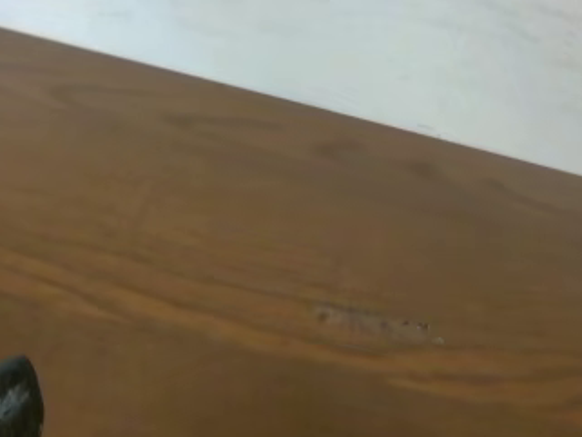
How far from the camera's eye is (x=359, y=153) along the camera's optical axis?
1.745ft

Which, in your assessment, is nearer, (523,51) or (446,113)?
(523,51)

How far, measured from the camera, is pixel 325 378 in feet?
1.02

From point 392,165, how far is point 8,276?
324 millimetres

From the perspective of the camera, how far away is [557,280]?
0.43 m

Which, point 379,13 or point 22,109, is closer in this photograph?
point 22,109

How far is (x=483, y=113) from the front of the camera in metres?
0.57

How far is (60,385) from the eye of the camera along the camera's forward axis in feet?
0.92

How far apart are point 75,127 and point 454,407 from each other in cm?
34.7

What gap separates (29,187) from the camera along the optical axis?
1.298 feet

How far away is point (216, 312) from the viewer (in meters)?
0.34

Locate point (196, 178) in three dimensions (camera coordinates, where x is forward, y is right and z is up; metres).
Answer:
(0.445, -0.069, 0.030)

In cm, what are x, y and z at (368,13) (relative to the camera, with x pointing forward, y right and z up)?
(53.6, 7.3, 18.9)

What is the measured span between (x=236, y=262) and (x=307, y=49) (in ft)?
0.89

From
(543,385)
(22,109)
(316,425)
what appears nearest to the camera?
(316,425)

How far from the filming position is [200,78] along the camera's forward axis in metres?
0.59

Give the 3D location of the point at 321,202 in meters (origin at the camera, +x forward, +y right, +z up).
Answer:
(0.450, 0.025, 0.013)

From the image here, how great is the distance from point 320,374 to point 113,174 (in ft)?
0.70

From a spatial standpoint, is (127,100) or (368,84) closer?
(127,100)

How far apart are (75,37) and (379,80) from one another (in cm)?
30.3

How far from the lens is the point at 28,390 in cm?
9.5

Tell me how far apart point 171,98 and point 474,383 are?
1.200 feet

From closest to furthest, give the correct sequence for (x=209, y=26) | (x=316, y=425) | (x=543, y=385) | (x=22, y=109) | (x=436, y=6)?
(x=316, y=425) < (x=543, y=385) < (x=22, y=109) < (x=436, y=6) < (x=209, y=26)
